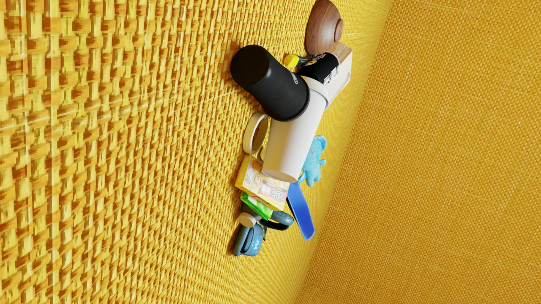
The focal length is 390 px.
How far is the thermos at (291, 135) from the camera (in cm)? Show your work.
Edges: (314, 79), (273, 178)
Actual span parallel to the image plane ≈ 24.2 cm
Span in pixels = √((314 - 273)² + (178 - 79)²) = 107 px
Depth = focal length × actual span / span in pixels = 390 × 24.2 / 107 = 88.2 cm
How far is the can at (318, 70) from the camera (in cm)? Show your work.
Edges: (297, 73), (338, 61)
Actual span parallel to the image plane ≈ 11.8 cm
Span in pixels = √((338 - 297)² + (73 - 61)²) = 43 px
Depth = focal length × actual span / span in pixels = 390 × 11.8 / 43 = 107.0 cm
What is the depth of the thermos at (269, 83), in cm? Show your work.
Edges: (238, 50), (302, 113)
Actual span parallel to the image plane ≈ 17.0 cm
Span in pixels = √((302 - 238)² + (113 - 50)²) = 90 px
Depth = focal length × actual span / span in pixels = 390 × 17.0 / 90 = 73.7 cm
